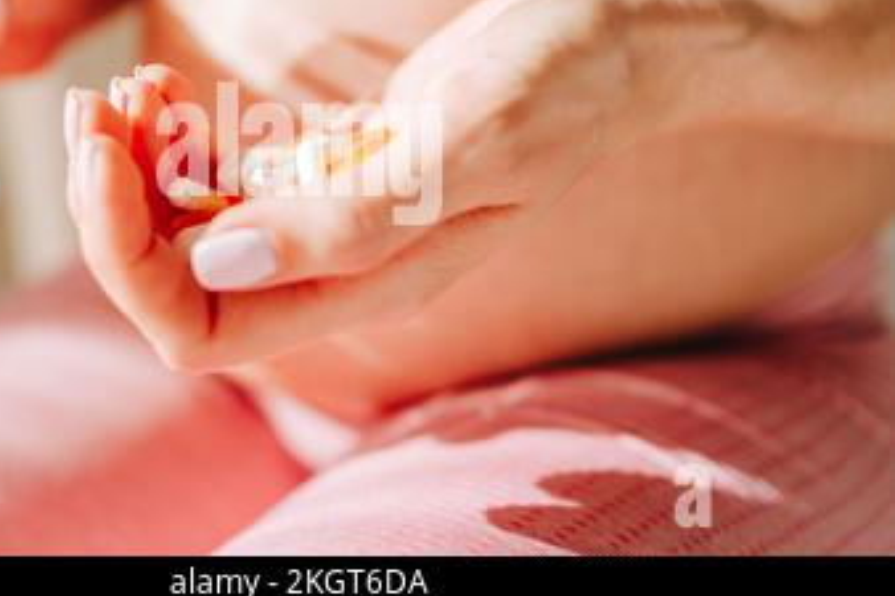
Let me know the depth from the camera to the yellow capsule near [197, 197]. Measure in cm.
About 48.1 cm from the camera.

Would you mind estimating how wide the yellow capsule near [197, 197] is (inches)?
The yellow capsule near [197, 197]: about 0.2 in.

